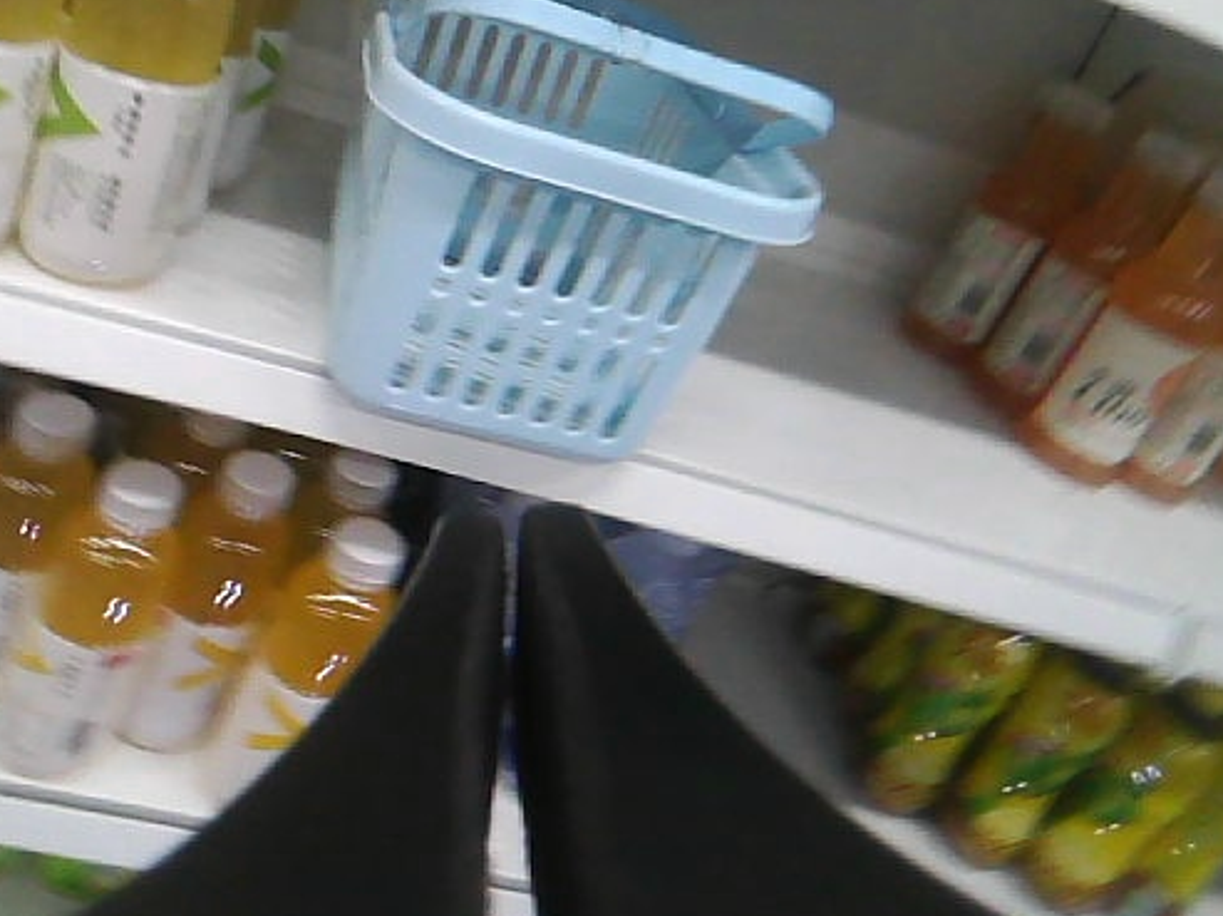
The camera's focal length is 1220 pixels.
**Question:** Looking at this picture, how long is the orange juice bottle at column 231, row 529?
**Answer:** 185 millimetres

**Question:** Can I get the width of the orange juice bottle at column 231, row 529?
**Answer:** 52 millimetres

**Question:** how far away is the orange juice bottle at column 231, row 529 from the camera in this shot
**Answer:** 656 millimetres

